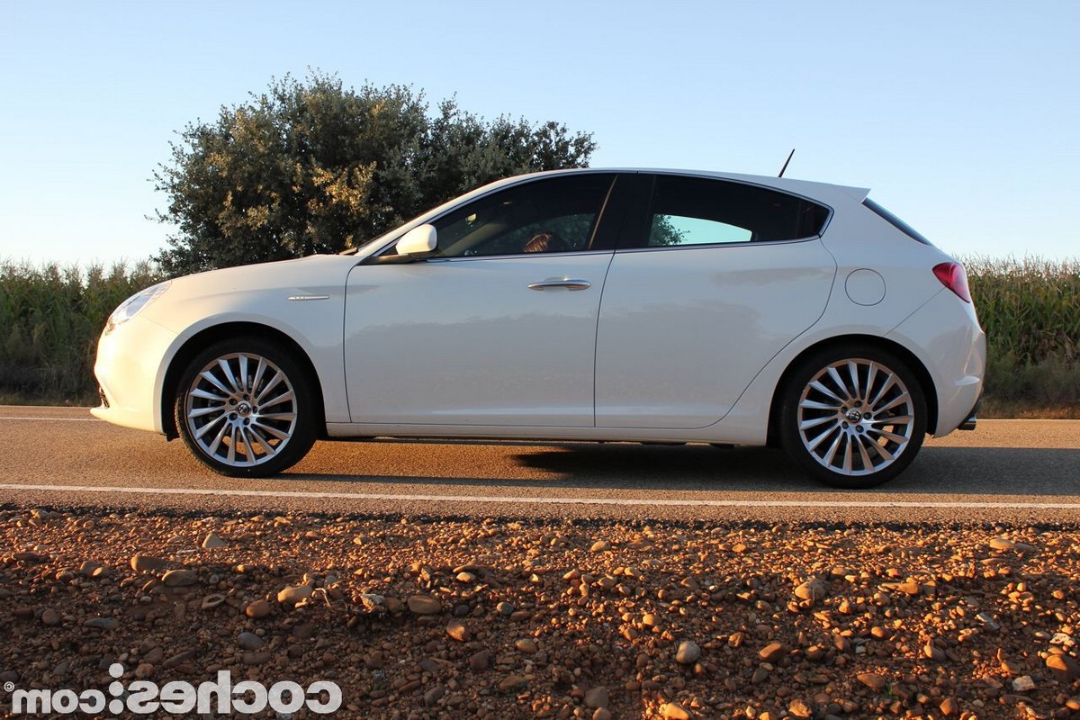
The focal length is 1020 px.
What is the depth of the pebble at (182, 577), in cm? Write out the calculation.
Endpoints: (161, 579), (198, 577)
True size ≈ 12.9 cm
Size in the image = sqrt((198 - 161)^2 + (579 - 577)^2) = 37 px
Depth = focal length * true size / size in the image = 1020 * 12.9 / 37 = 355.6 cm
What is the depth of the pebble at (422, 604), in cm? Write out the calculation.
Endpoints: (407, 605), (442, 605)
True size ≈ 11.6 cm
Size in the image = 442 - 407 = 35 px
Depth = focal length * true size / size in the image = 1020 * 11.6 / 35 = 338.1 cm
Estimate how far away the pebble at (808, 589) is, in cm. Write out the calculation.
Endpoints: (794, 590), (827, 590)
True size ≈ 11.3 cm
Size in the image = 827 - 794 = 33 px
Depth = focal length * true size / size in the image = 1020 * 11.3 / 33 = 349.3 cm
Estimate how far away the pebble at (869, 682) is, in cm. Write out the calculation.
Endpoints: (857, 675), (885, 685)
True size ≈ 8.9 cm
Size in the image = sqrt((885 - 857)^2 + (685 - 675)^2) = 30 px
Depth = focal length * true size / size in the image = 1020 * 8.9 / 30 = 302.6 cm
